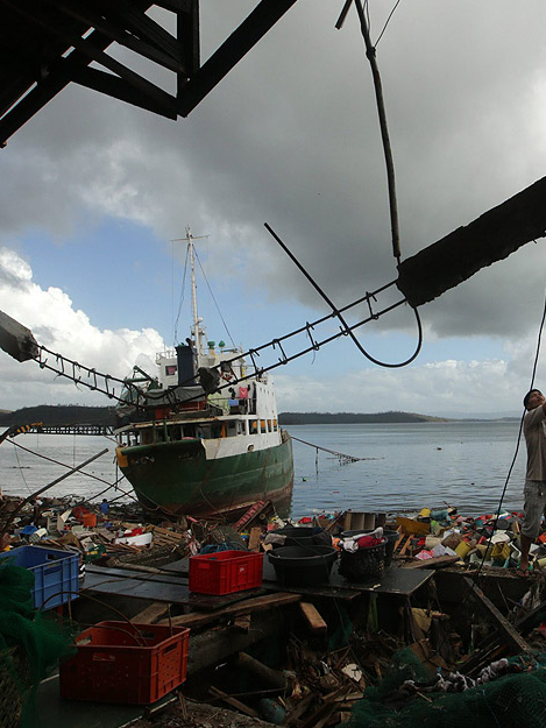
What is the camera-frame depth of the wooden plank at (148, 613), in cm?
539.5
